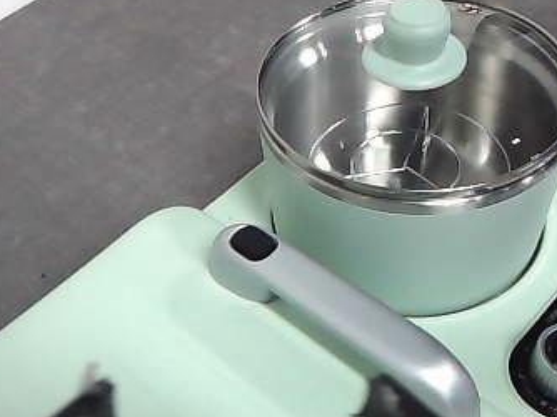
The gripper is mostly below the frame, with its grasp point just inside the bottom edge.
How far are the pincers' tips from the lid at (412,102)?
329 millimetres

